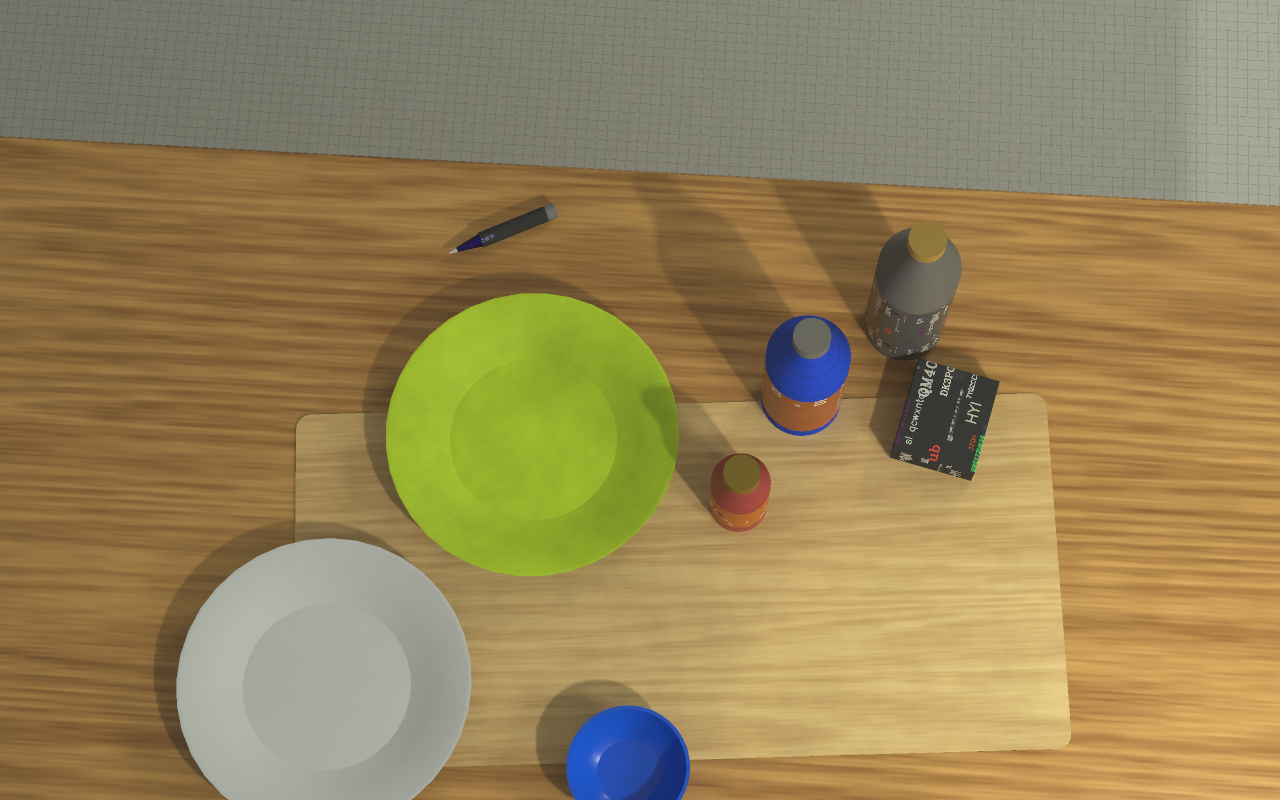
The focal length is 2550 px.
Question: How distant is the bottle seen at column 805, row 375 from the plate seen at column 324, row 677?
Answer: approx. 0.47 m

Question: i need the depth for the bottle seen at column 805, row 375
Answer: approx. 2.02 m

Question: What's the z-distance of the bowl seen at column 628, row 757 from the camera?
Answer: approx. 2.07 m

